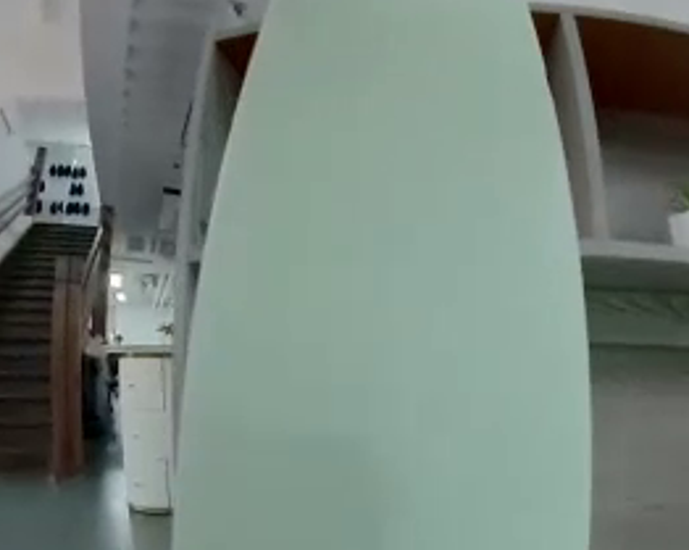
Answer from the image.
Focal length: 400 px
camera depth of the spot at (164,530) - 131.3 cm
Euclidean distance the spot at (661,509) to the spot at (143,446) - 180.9 cm
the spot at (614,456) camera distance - 31.8 cm
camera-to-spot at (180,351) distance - 29.8 cm
